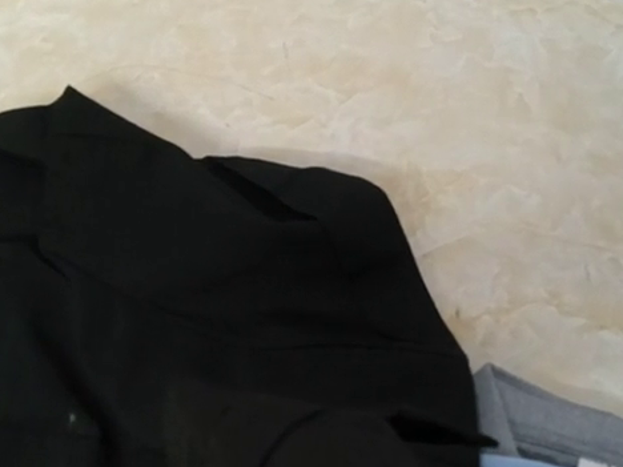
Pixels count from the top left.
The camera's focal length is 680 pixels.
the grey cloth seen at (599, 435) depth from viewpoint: 28 cm
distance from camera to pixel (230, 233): 32 cm
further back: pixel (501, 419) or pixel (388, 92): Pixel (388, 92)
